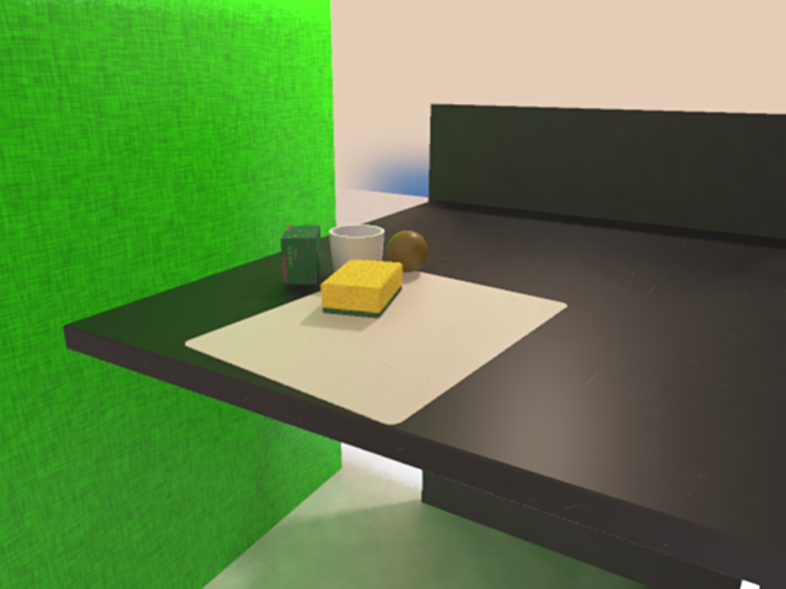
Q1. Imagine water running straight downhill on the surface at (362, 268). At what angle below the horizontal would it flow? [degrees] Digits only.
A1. 0

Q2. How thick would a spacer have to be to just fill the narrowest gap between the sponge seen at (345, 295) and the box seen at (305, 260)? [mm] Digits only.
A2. 43

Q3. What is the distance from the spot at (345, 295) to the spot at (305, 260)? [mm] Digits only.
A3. 128

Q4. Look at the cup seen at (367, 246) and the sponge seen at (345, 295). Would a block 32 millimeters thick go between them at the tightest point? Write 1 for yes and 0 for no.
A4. 0

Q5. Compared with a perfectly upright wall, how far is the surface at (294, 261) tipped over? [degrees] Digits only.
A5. 0

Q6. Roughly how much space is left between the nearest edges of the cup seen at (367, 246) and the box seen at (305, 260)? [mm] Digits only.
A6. 14

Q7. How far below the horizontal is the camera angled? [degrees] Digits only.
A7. 19

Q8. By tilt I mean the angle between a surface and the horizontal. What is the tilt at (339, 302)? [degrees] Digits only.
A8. 88

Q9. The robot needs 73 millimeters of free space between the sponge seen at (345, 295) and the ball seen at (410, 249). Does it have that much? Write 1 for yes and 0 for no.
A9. 0

